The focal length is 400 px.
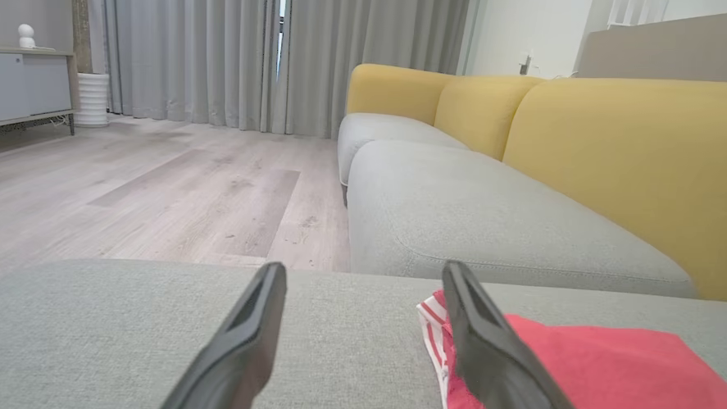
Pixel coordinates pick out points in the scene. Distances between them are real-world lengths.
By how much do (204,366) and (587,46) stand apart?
2.085 metres

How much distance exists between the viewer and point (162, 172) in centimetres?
199.8

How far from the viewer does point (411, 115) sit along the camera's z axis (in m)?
2.797

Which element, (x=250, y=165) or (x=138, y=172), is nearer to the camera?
(x=138, y=172)

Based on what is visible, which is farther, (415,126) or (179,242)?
(415,126)

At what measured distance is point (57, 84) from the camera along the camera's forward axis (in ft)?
7.631

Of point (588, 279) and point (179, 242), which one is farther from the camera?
point (179, 242)

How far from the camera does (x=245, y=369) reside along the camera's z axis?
0.070 meters

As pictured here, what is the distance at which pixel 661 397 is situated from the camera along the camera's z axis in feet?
0.730

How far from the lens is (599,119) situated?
1101 mm

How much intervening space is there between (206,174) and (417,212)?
1611 millimetres

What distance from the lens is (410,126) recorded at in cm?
215.6

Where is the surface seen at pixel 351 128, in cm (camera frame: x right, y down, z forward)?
(-6.4, -38.9, 210.8)

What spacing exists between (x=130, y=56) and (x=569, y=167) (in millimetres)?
3552

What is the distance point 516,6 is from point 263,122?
2180mm

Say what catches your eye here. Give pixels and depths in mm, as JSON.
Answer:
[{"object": "yellow backrest", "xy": [689, 151], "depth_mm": 793}]

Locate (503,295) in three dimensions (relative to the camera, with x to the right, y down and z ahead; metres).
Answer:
(0.151, 0.098, 0.426)

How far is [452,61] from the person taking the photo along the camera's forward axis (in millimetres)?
3618
